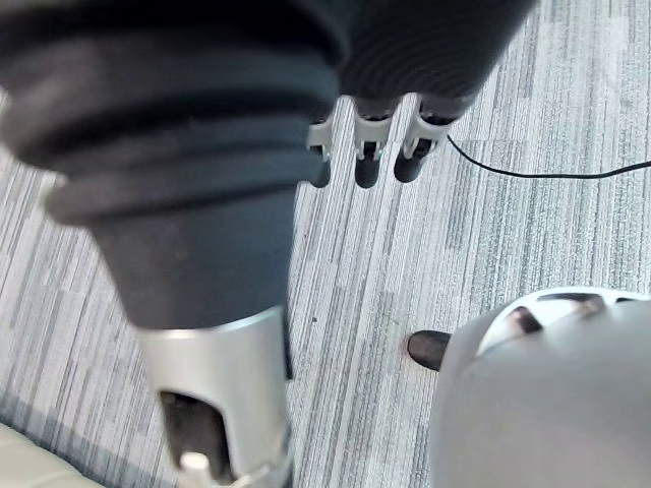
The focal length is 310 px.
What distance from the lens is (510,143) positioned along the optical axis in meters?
0.63

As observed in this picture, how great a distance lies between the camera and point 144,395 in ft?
2.55

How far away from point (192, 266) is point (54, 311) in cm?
126.7

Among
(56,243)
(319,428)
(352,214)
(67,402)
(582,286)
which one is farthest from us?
(56,243)

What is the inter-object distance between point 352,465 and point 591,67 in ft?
3.01

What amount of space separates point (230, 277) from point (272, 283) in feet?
0.04

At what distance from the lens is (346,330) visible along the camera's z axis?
2.099ft

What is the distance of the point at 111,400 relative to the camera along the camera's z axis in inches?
32.07

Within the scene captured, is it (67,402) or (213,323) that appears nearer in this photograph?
(213,323)

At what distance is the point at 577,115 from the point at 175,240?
2.649 ft

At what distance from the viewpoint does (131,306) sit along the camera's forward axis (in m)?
0.07

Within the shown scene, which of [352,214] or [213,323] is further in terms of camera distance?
[352,214]

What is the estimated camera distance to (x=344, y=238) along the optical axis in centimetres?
69.6

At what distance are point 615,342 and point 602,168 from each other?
56.2 cm

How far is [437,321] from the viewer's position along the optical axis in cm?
58.5

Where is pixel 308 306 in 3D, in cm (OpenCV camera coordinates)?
(-2.0, 11.4, 68.3)

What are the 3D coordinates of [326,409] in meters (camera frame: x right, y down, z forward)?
(0.017, 0.308, 0.612)

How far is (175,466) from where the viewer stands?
7.2 cm

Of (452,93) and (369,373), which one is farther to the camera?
(369,373)

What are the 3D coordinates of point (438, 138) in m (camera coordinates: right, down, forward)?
(0.058, -0.055, 0.146)

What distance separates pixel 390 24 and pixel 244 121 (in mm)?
27

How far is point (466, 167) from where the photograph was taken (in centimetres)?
64.8

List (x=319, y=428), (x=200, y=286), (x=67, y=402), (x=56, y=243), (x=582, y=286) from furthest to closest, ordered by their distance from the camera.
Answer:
1. (x=56, y=243)
2. (x=67, y=402)
3. (x=319, y=428)
4. (x=582, y=286)
5. (x=200, y=286)
